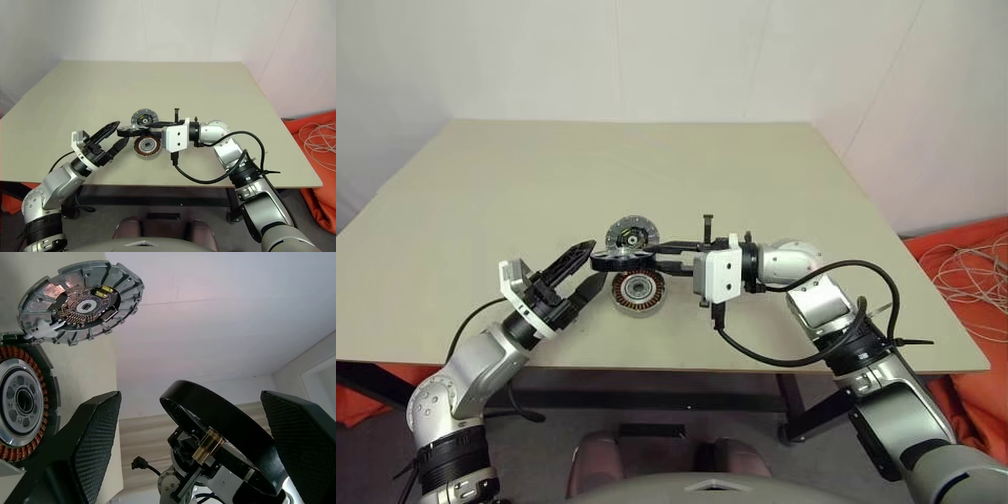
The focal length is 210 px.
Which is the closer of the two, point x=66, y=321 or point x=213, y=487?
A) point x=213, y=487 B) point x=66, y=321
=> B
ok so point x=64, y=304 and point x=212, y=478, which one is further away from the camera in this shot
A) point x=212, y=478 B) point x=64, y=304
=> A
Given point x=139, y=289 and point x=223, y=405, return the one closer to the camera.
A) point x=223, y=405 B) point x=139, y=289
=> A
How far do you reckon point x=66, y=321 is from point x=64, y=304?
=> 1.8 centimetres.
